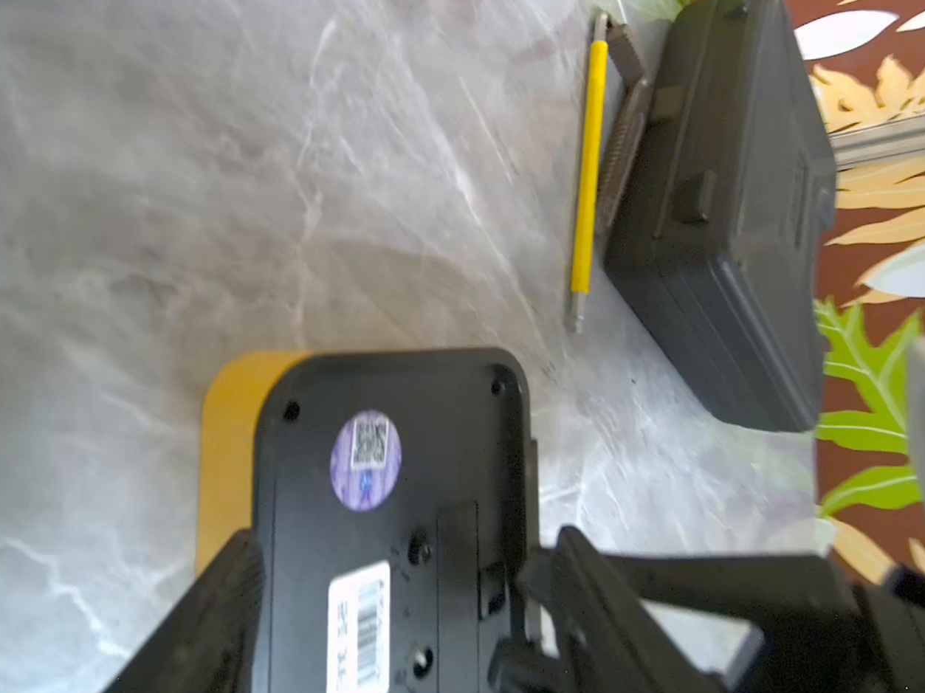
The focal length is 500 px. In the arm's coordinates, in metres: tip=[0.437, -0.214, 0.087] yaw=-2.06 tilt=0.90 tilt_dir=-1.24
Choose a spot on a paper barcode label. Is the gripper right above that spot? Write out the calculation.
Paper barcode label: pixel (356, 666)
Going straight down, the gripper lands at: (312, 515)
Gap right in the picture: about 0.015 m
Gap up in the picture: about -0.037 m
Picture right, in the arm's axes = (cos(yaw), sin(yaw)) = (cos(-2.06), sin(-2.06)) = (-0.470, -0.883)
Picture up, in the arm's axes = (-sin(yaw), cos(yaw)) = (0.883, -0.470)
Move = gap right * picture right + gap up * picture up = 0.015 * (-0.470, -0.883) + (-0.037) * (0.883, -0.470) = (-0.040, 0.004) m
Goal = tip + move = (0.437, -0.214) + (-0.040, 0.004) = (0.397, -0.210) m
Length of the move = sqrt((-0.040)^2 + 0.004^2) = 0.040 m
Lined up (within 0.02 m)? 0.040 >= 0.02, so no
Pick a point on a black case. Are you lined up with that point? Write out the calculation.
Black case: pixel (730, 192)
Going straight down, the gripper lands at: (312, 515)
Gap right in the picture: about 0.220 m
Gap up in the picture: about 0.113 m
Picture right, in the arm's axes = (cos(yaw), sin(yaw)) = (cos(-2.06), sin(-2.06)) = (-0.470, -0.883)
Picture up, in the arm's axes = (-sin(yaw), cos(yaw)) = (0.883, -0.470)
Move = gap right * picture right + gap up * picture up = 0.220 * (-0.470, -0.883) + 0.113 * (0.883, -0.470) = (-0.004, -0.247) m
Goal = tip + move = (0.437, -0.214) + (-0.004, -0.247) = (0.433, -0.461) m
Length of the move = sqrt((-0.004)^2 + (-0.247)^2) = 0.247 m
Lined up (within 0.02 m)? 0.247 >= 0.02, so no
